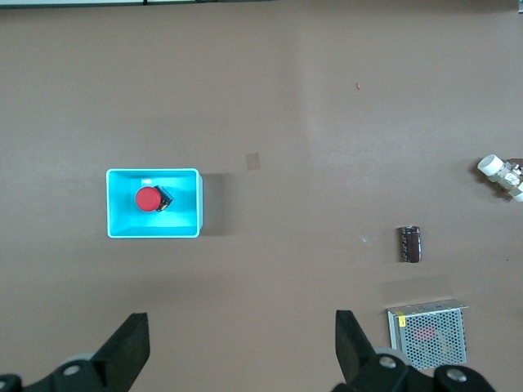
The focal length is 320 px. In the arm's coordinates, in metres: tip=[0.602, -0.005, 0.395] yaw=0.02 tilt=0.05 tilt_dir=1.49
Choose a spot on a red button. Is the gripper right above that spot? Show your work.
Red button: pixel (149, 199)
Where the gripper would land: (257, 225)
Offset right in the picture ~ -0.163 m
Offset up in the picture ~ 0.054 m
Picture right, in the arm's axes = (cos(yaw), sin(yaw)) = (cos(0.02), sin(0.02)) = (1.000, 0.020)
Picture up, in the arm's axes = (-sin(yaw), cos(yaw)) = (-0.020, 1.000)
Move = offset right * picture right + offset up * picture up = -0.163 * (1.000, 0.020) + 0.054 * (-0.020, 1.000) = (-0.164, 0.051) m
New position = tip + move = (0.602, -0.005) + (-0.164, 0.051) = (0.438, 0.046) m
Distance to move = sqrt((-0.164)**2 + 0.051**2) = 0.172 m
Lined up (within 0.02 m)? 0.172 >= 0.02, so no
